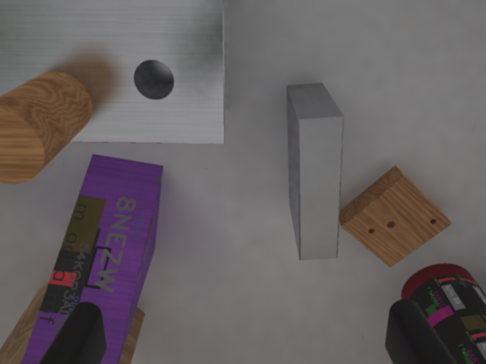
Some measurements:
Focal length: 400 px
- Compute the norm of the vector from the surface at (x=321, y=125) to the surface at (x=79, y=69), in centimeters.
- 13 cm
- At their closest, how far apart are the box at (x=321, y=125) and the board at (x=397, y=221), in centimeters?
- 2 cm
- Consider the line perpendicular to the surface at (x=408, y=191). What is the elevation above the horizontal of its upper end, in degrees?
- 90 deg
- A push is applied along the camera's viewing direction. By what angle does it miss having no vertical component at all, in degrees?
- 62 deg
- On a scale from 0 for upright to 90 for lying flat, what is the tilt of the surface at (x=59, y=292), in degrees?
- 33 deg
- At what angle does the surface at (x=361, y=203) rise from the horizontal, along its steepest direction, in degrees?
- 90 deg
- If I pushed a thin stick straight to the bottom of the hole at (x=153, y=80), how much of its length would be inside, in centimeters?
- 3 cm
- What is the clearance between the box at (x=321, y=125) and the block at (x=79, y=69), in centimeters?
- 4 cm
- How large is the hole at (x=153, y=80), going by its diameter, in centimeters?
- 2 cm
